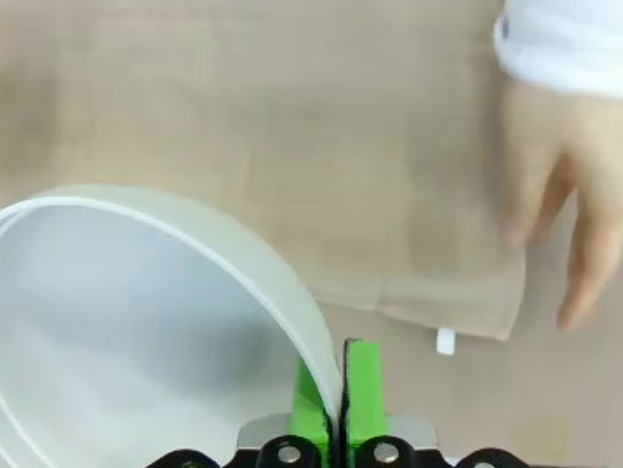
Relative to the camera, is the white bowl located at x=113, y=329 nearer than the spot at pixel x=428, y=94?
yes
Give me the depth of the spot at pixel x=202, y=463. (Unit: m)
Close to 0.105 meters.
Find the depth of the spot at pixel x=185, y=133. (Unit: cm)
Close to 41.8 centimeters.
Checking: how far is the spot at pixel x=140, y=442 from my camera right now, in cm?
Depth: 18.3 centimeters.
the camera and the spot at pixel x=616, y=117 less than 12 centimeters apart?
no
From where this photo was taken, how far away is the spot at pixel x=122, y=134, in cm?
The camera is 42.7 centimeters from the spot at pixel x=122, y=134.
